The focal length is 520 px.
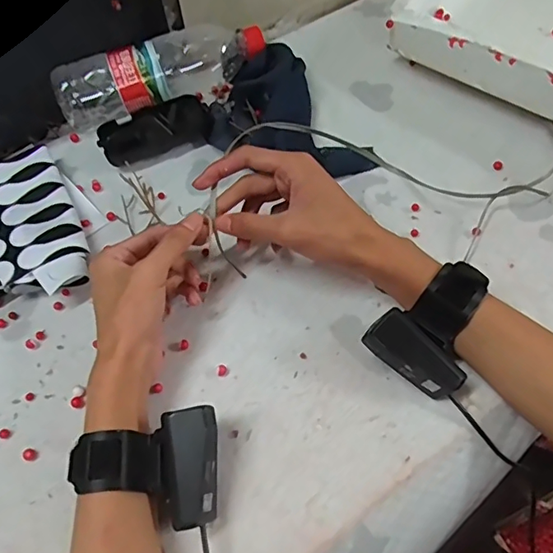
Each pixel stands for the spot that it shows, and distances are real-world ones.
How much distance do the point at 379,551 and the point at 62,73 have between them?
50.2 centimetres

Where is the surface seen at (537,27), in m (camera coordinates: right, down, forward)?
(0.271, -0.259, 0.541)

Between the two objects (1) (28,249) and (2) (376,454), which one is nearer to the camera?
(2) (376,454)

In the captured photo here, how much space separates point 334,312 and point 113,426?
19.1 centimetres

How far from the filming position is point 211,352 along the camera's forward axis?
0.41 meters

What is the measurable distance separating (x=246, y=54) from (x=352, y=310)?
0.30 metres

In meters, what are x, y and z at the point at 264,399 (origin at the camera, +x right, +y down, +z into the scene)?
(-0.009, 0.092, 0.389)

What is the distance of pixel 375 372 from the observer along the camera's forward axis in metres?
0.40

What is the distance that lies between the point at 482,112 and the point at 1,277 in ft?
1.56

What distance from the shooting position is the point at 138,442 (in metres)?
0.33

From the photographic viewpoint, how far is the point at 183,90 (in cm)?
56.6

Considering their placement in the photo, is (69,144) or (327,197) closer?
(327,197)

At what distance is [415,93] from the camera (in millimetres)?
555

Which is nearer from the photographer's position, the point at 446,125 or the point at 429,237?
the point at 429,237

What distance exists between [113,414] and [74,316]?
0.440 ft

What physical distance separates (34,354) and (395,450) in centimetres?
28.6

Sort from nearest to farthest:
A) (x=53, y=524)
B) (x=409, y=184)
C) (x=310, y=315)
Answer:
(x=53, y=524) < (x=310, y=315) < (x=409, y=184)

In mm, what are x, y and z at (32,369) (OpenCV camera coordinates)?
(-191, 73, 409)

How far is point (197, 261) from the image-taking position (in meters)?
0.45

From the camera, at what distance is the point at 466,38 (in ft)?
1.62

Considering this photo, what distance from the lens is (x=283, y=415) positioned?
381 mm

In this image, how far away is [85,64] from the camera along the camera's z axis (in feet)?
1.68

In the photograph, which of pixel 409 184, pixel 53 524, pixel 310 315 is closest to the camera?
pixel 53 524
